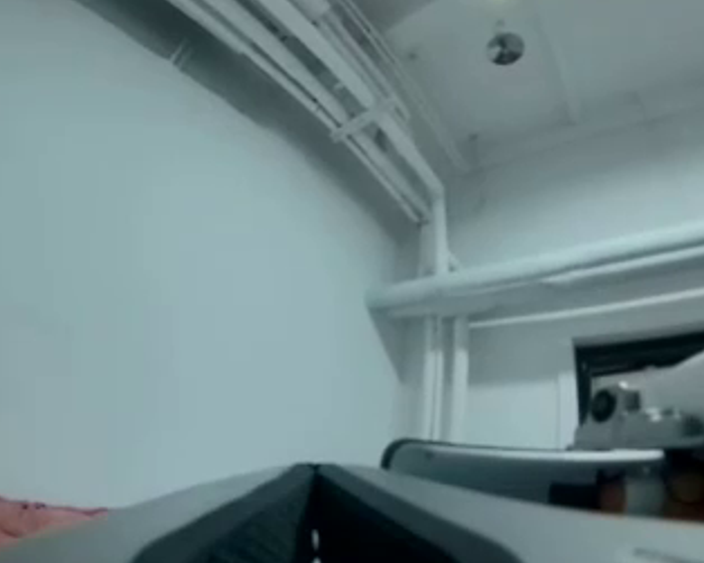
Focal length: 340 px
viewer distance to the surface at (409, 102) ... 2.16 m
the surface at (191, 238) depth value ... 1.34 m
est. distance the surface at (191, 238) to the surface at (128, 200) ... 0.31 m
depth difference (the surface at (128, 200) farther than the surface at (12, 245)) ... 0.36 m
